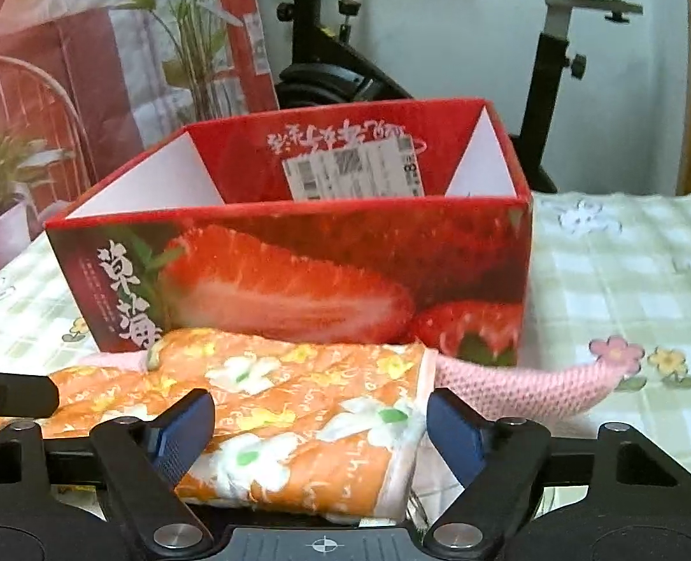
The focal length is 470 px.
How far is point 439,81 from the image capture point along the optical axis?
1.242m

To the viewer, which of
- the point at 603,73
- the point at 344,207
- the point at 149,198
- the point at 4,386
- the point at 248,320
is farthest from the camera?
the point at 603,73

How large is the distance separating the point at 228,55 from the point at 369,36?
0.522 m

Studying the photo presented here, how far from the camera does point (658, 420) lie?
233 millimetres

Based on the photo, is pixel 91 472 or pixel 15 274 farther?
pixel 15 274

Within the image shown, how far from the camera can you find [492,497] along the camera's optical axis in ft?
0.218

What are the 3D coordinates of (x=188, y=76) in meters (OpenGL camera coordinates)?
(-0.309, 0.409, -0.850)

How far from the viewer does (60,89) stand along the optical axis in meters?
0.624

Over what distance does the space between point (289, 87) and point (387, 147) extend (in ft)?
2.678

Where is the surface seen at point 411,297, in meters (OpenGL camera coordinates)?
(0.035, -0.009, -0.253)

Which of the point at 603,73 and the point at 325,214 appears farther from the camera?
the point at 603,73

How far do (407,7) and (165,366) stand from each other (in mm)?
1263

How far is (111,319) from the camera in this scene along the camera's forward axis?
31.4 centimetres

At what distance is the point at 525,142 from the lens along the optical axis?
0.954 metres

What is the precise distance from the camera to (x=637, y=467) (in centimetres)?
7.3

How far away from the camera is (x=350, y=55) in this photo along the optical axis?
41.31 inches

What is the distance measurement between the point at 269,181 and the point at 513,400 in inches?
13.42

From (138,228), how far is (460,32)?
116.9 centimetres

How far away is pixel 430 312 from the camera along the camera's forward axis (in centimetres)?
25.6

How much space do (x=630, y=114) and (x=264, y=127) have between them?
1052 mm

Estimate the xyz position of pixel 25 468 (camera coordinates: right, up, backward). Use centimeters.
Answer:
(-5.4, -3.2, -6.3)

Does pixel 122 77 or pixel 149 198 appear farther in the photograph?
pixel 122 77

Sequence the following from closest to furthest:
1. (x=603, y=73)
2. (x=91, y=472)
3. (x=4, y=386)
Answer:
(x=91, y=472) < (x=4, y=386) < (x=603, y=73)
